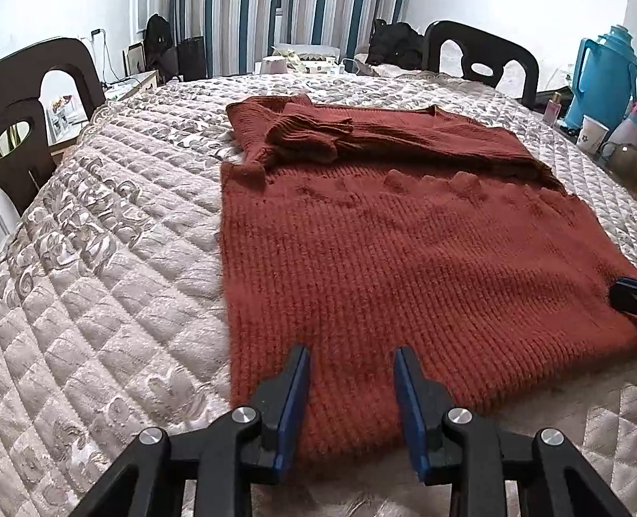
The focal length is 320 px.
> Is the beige quilted cover at (97, 310) farther from the camera than the spot at pixel (335, 416), or is it the other way around?
The beige quilted cover at (97, 310).
> Let me know whether the paper cup at (592, 135) is farther from the camera than 220 mm.
Yes.
> Which has the larger distance to the camera, the spot at pixel (448, 237) or the spot at pixel (482, 62)?
The spot at pixel (482, 62).
> Of the two, the spot at pixel (176, 469) and the rust-red knit sweater at (395, 253), which is closest to the camera?
The spot at pixel (176, 469).
